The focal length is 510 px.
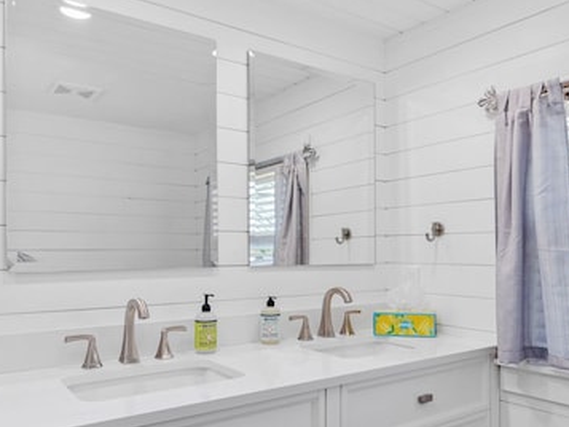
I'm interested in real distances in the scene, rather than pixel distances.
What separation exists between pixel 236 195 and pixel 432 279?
0.90 meters

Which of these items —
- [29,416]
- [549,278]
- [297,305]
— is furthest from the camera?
[297,305]

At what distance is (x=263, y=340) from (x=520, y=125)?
1176mm

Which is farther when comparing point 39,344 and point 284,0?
point 284,0

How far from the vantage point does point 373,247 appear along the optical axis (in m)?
2.30

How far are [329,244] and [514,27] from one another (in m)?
1.08

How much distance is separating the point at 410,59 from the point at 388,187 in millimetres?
566

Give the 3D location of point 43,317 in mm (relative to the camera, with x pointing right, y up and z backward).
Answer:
(-719, -317, -1544)

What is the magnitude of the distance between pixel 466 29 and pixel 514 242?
0.91 metres

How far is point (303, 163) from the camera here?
7.05 ft

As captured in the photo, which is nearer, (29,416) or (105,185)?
(29,416)

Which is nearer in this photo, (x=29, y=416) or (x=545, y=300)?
(x=29, y=416)

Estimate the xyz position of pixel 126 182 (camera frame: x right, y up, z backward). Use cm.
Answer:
(-53, 10, -176)

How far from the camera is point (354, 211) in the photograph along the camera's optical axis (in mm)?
2264

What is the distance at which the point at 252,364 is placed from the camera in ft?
5.04

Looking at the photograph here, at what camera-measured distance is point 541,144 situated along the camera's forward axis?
168cm

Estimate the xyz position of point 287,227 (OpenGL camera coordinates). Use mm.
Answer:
(16, -60, -2069)

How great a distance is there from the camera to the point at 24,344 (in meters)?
1.47

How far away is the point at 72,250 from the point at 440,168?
56.8 inches

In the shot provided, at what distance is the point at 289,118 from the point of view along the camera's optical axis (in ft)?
6.88

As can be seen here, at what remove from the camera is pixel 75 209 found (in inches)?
64.7

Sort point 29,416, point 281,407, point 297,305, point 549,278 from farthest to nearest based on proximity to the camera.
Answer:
point 297,305 > point 549,278 > point 281,407 > point 29,416

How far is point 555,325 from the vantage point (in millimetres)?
1591
